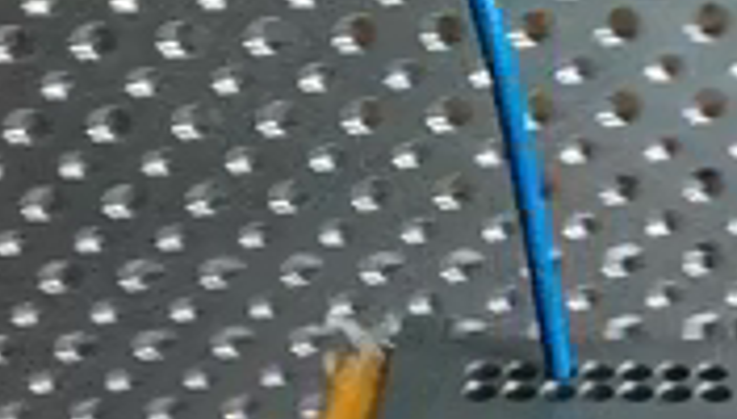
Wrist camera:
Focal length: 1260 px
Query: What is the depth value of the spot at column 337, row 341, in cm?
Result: 31.6 centimeters.
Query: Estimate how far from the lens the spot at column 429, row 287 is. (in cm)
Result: 30.5 centimeters.
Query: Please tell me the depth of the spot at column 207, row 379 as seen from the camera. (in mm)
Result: 331 millimeters.
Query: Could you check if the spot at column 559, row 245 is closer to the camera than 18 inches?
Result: Yes.
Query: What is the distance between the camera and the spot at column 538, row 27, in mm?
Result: 278 millimeters.
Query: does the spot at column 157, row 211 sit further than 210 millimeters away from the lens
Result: Yes.
